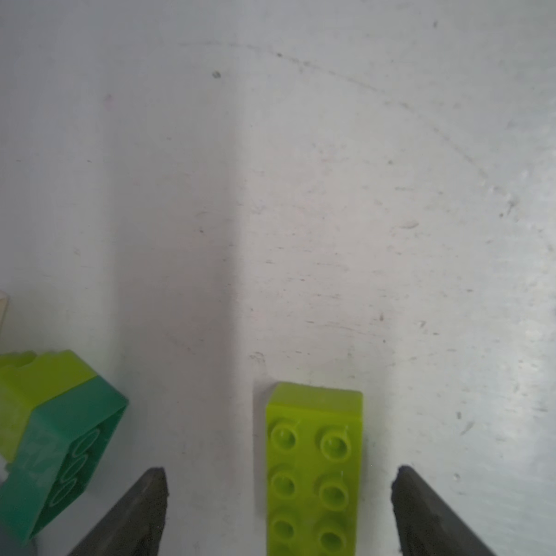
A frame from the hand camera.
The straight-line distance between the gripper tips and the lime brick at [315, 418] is 23 millimetres.
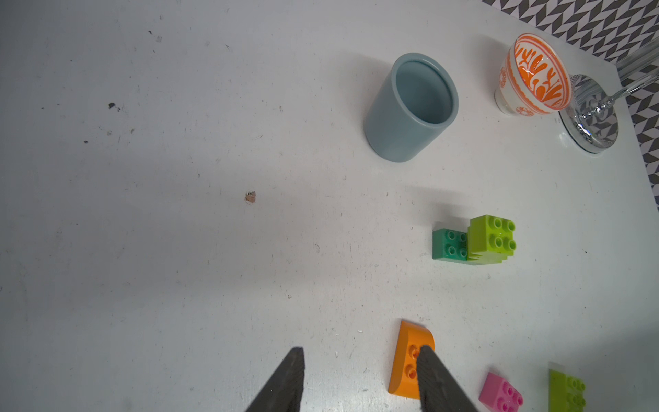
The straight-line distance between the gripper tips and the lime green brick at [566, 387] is 346 millimetres.
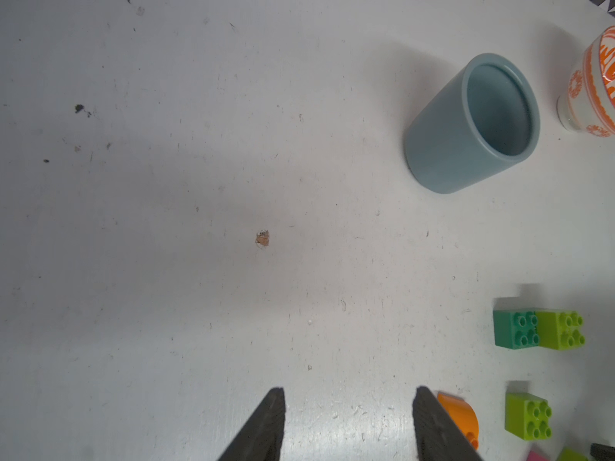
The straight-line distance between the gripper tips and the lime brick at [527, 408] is 241 millimetres.
